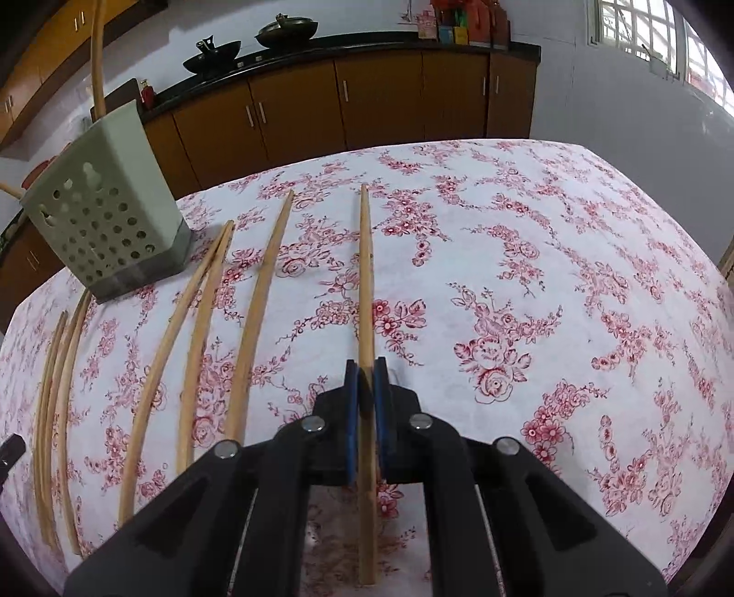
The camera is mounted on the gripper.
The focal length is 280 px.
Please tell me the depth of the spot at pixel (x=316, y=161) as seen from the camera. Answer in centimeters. 28.6 cm.
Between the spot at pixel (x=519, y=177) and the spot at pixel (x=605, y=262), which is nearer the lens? The spot at pixel (x=605, y=262).
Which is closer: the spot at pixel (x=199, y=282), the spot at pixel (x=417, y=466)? The spot at pixel (x=417, y=466).
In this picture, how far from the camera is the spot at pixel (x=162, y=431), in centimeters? 11.2 cm.
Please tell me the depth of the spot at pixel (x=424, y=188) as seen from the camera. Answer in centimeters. 23.2 cm.
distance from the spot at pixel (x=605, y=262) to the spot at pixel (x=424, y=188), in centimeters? 16.8 cm.
